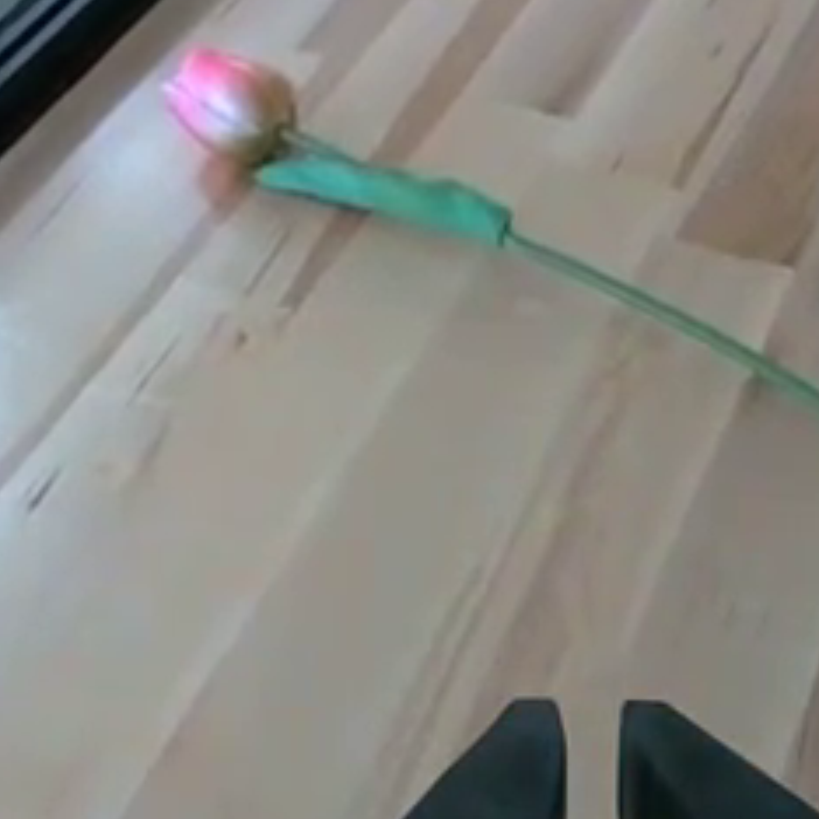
The pink tulip seen at column 232, row 99 is the goal: which vertical direction on screen gets the thin green stem seen at column 771, row 372 there? up
State whether the pink tulip seen at column 232, row 99 lies to the right or left of the thin green stem seen at column 771, row 372 as seen in the image. left
Is the pink tulip seen at column 232, row 99 thinner than 70 millimetres in width? Reply YES or NO. YES
